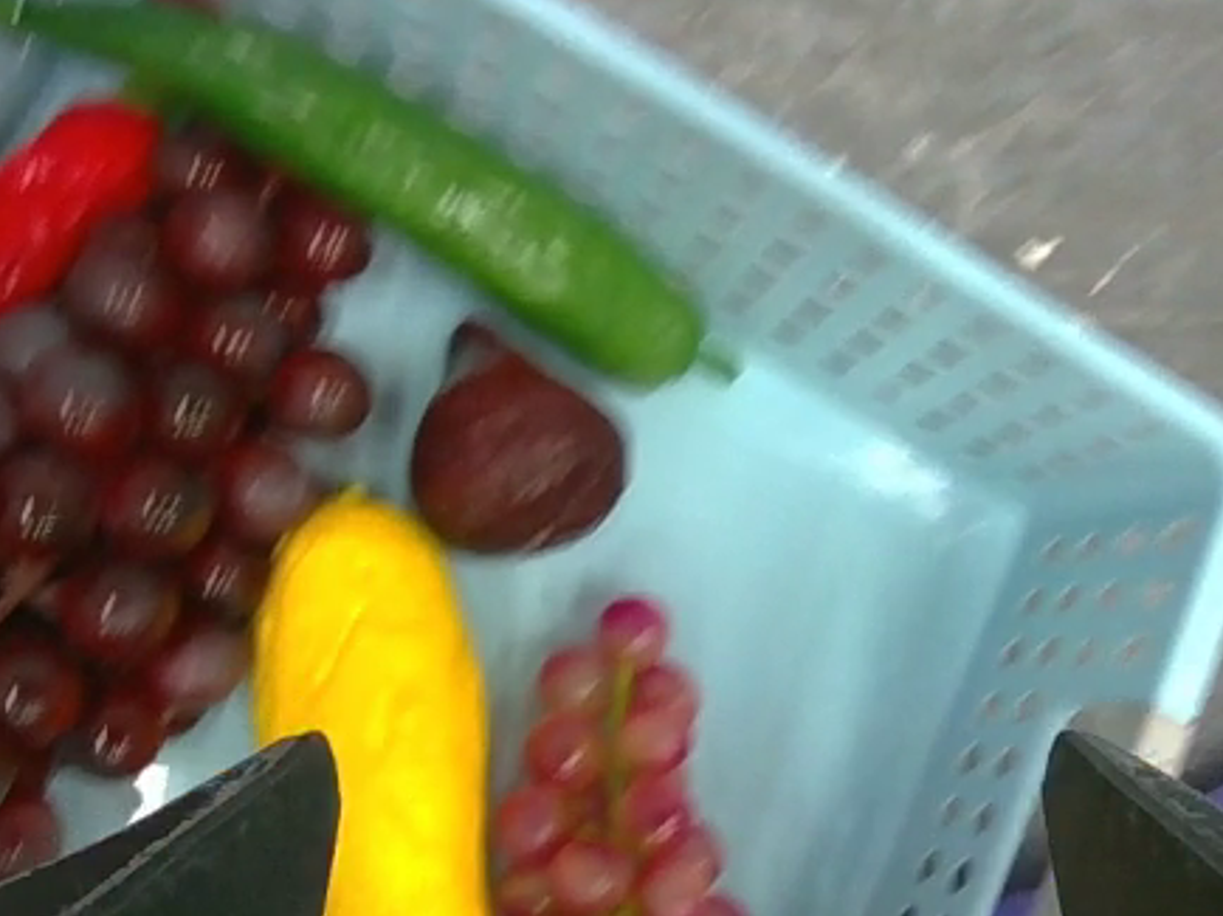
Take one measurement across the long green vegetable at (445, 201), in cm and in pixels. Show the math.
Physical size ≈ 14.6 cm
Opposite edges: (95, 0), (703, 350)
Size in the image = √((703 − 95)² + (350 − 0)²) = 702 px
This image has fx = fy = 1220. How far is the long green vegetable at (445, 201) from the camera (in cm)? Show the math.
Depth = focal length × physical size ÷ size in the image = 1220 × 14.6 ÷ 702 = 25.4 cm
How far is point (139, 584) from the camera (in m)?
0.230
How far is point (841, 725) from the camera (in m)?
0.322
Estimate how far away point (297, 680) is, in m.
0.247
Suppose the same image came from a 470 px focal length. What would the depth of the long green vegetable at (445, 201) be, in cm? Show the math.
Depth = focal length × physical size ÷ size in the image = 470 × 14.6 ÷ 702 = 9.8 cm
